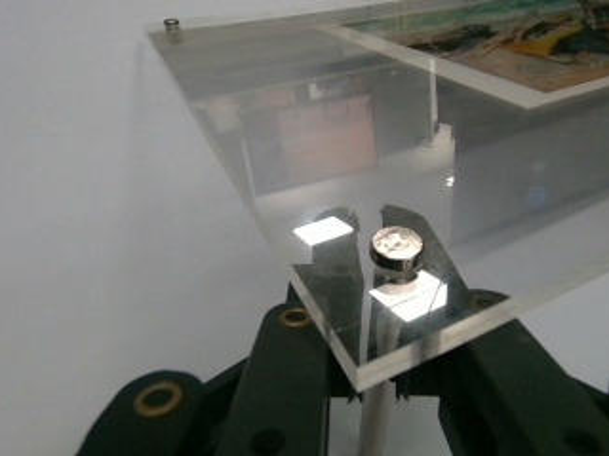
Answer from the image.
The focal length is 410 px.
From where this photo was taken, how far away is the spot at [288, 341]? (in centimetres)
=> 7.0
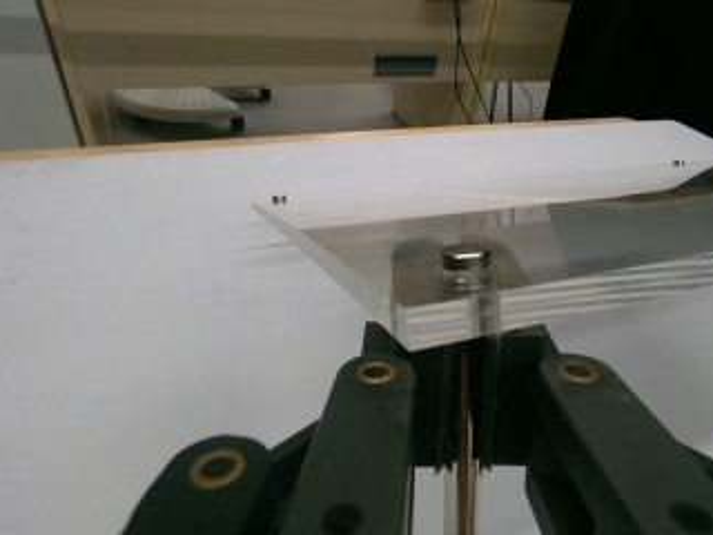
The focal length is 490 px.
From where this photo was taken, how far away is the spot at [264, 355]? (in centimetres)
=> 23.0
